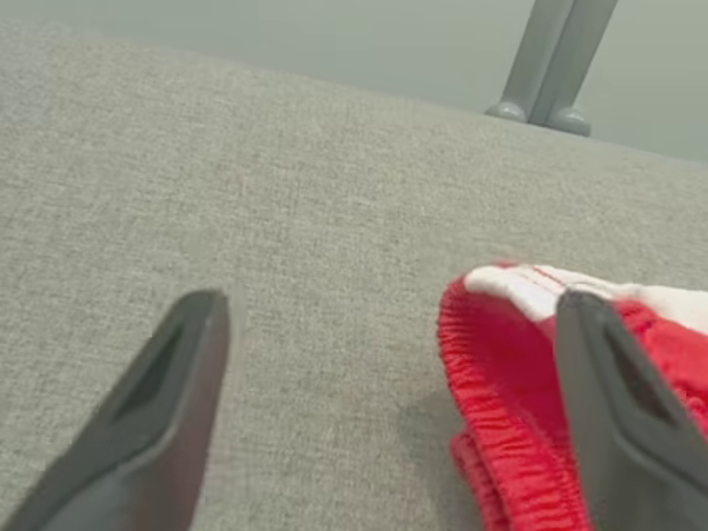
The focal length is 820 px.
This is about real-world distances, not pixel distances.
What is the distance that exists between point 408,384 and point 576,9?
0.545 meters

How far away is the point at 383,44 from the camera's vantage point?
27.39 inches

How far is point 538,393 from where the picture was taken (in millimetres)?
187

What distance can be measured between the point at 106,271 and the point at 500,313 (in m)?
0.117

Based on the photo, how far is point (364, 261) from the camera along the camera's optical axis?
0.888ft

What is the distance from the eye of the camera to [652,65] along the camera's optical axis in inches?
28.10

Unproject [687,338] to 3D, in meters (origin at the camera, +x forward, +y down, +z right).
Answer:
(0.195, 0.017, 0.081)

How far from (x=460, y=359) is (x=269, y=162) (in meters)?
0.142

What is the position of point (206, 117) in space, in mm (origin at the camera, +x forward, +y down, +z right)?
(330, -59, -58)

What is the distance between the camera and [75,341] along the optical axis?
21.8 centimetres

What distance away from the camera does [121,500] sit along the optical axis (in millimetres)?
75

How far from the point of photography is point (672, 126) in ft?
2.452

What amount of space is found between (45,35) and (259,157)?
13.3 cm

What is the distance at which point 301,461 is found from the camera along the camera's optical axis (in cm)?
20.2

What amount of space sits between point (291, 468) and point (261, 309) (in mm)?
57

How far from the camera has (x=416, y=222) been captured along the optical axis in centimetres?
29.6

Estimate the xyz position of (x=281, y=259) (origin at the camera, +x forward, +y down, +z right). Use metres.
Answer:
(0.261, -0.002, -0.022)
